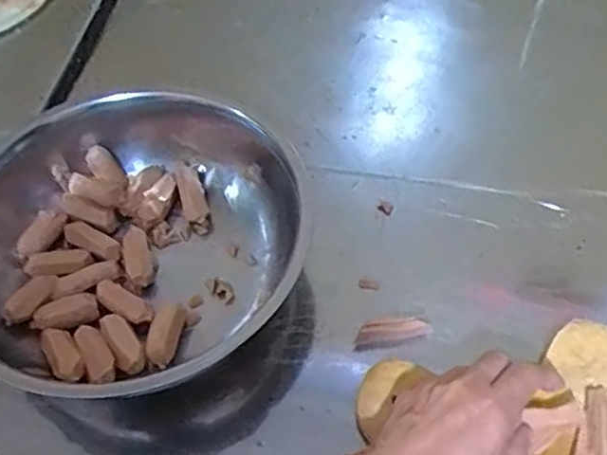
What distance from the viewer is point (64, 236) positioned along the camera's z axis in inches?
19.93

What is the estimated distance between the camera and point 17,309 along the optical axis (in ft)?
1.520

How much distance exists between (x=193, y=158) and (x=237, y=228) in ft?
0.264

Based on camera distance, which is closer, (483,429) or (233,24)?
(483,429)

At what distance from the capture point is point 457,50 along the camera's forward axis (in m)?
0.728

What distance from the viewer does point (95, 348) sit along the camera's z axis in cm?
45.2

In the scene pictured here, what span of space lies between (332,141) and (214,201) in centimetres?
12.9

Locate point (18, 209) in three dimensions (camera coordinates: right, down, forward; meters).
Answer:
(-0.239, -0.016, 0.527)

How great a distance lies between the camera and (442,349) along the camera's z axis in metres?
0.477

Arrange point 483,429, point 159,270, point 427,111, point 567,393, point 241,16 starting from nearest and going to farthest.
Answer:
1. point 483,429
2. point 567,393
3. point 159,270
4. point 427,111
5. point 241,16

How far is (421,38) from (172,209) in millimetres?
351

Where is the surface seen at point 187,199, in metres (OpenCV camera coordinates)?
(-0.098, -0.024, 0.538)

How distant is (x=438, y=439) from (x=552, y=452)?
0.335 feet

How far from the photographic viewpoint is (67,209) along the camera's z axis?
1.699 feet

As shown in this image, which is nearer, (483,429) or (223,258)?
(483,429)

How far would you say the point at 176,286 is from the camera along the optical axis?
0.499 meters

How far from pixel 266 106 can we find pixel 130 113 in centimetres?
31.7

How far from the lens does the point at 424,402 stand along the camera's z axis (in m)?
0.374

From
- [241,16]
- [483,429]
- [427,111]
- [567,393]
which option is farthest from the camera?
[241,16]

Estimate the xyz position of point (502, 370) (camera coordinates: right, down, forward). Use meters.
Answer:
(0.116, 0.084, 0.386)

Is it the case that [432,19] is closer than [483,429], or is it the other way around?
[483,429]

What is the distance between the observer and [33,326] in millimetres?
468

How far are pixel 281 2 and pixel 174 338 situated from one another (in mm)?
440
